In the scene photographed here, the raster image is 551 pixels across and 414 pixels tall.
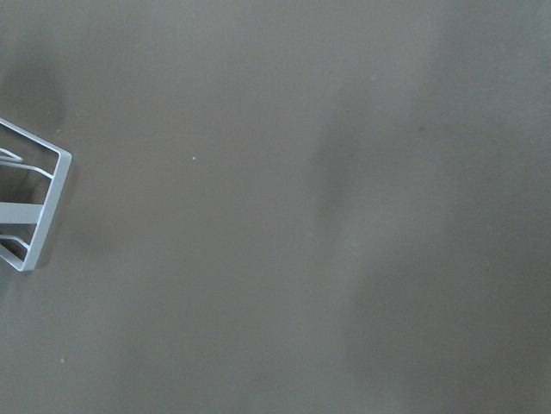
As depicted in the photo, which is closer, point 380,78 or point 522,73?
point 522,73

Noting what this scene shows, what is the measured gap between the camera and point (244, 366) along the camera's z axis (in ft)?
1.050

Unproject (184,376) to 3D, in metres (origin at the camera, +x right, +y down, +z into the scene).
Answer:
(-0.079, 0.147, 0.342)

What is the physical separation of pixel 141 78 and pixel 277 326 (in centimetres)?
25.3

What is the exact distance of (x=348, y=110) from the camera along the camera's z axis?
0.959 ft

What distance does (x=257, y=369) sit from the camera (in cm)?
31.6

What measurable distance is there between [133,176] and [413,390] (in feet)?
0.950

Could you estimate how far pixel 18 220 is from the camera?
1.229ft

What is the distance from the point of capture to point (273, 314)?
1.023 ft

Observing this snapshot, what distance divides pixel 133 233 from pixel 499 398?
312 mm

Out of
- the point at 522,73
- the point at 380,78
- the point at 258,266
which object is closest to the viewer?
the point at 522,73

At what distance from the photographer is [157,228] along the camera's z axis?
1.171 ft

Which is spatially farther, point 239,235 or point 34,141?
point 34,141

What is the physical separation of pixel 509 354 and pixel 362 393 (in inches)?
3.95

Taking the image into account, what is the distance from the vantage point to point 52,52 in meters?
0.415

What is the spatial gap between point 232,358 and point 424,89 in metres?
0.251

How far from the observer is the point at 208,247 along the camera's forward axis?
1.102ft

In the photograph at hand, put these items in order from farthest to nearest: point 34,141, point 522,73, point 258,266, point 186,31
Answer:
point 34,141
point 186,31
point 258,266
point 522,73

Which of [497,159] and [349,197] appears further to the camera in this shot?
[349,197]

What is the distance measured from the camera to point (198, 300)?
13.33 inches

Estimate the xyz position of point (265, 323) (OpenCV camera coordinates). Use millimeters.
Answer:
(-9, 93, 314)

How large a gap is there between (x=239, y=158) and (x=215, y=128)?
3.5cm

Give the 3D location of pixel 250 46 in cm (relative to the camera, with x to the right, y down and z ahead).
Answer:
(-2.2, -13.0, 32.5)
